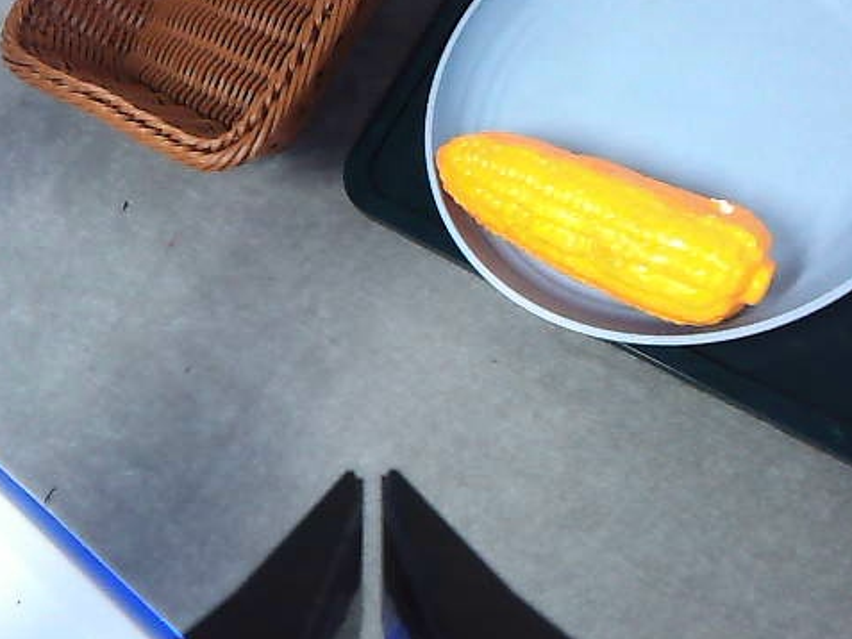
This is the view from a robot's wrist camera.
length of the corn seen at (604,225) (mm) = 132
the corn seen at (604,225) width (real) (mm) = 46
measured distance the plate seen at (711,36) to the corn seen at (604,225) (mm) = 114
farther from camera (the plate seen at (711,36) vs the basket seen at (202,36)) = basket
